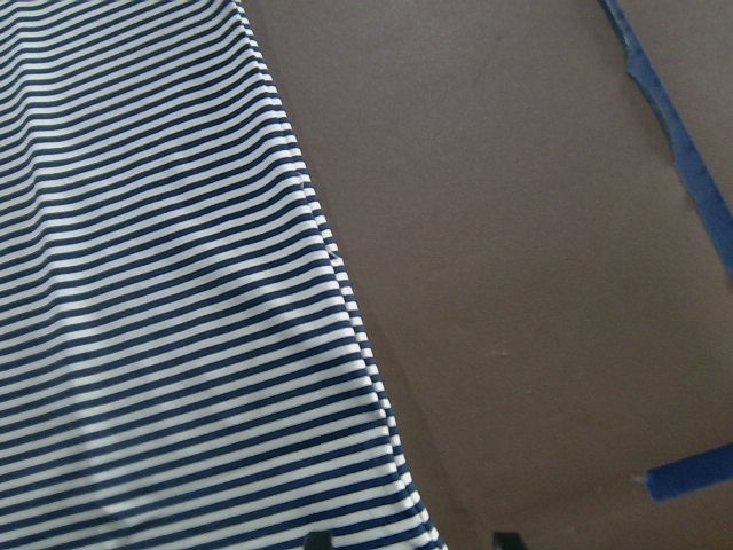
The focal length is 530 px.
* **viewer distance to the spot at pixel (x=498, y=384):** 19.0 centimeters
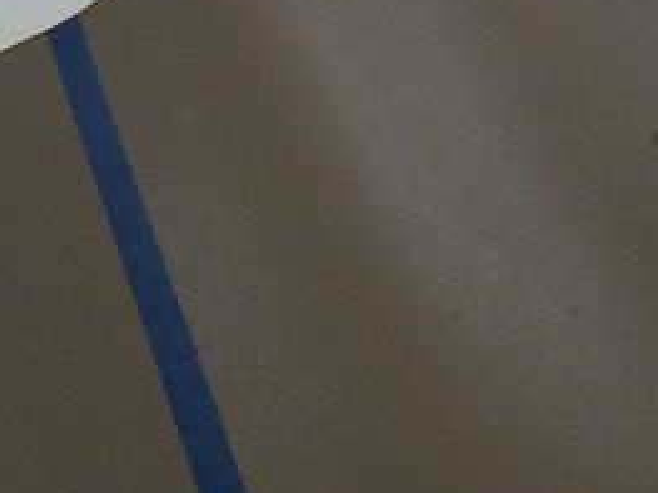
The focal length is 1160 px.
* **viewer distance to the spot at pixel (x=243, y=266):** 27.8 centimeters
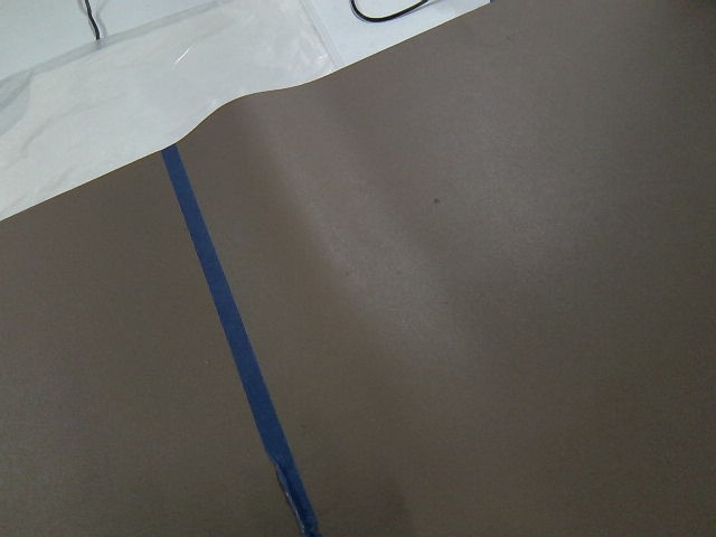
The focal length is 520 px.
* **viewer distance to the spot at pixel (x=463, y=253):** 25.8 centimeters
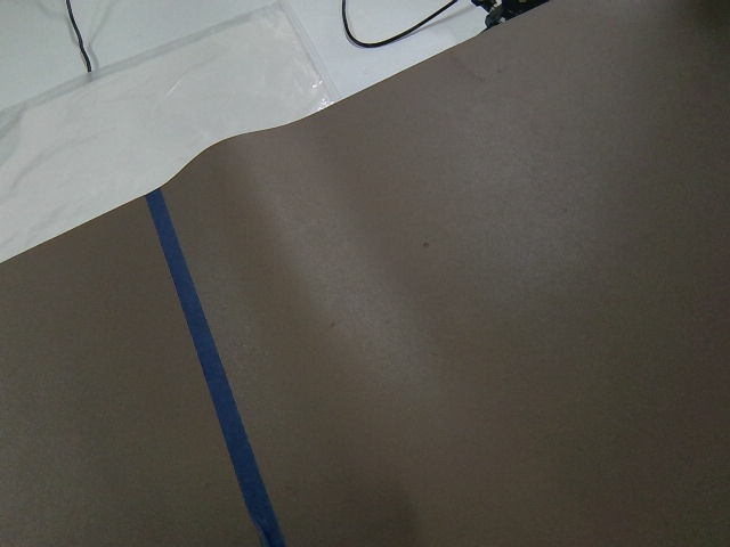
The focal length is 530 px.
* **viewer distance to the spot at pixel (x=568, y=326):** 23.9 centimeters
